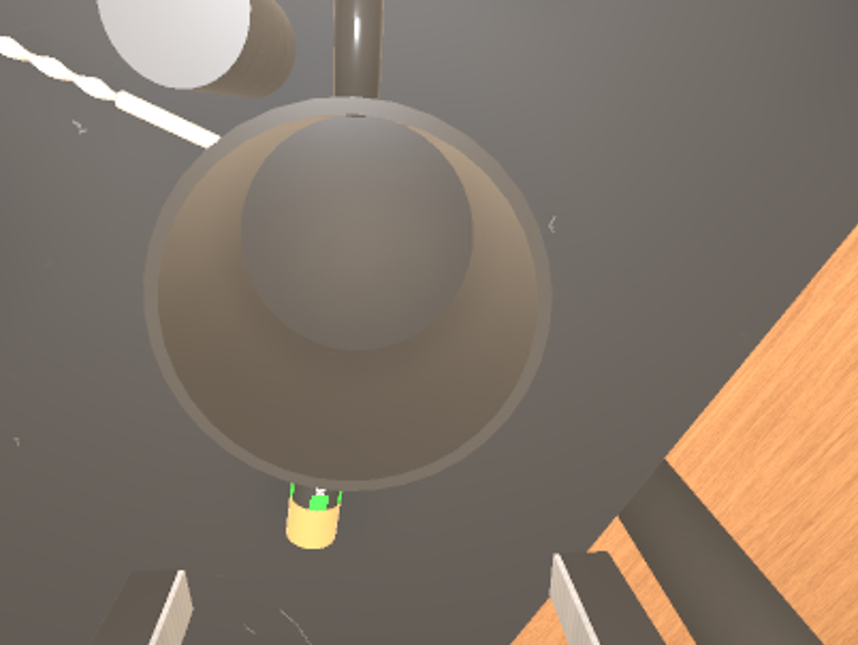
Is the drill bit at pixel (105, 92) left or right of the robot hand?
Left
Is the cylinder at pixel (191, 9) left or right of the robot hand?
Left
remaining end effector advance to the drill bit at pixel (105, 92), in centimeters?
13 centimeters
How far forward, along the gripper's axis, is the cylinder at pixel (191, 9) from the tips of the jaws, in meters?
0.05 meters
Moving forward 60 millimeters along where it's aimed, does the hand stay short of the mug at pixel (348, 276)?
Yep
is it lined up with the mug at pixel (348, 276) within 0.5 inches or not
Nope
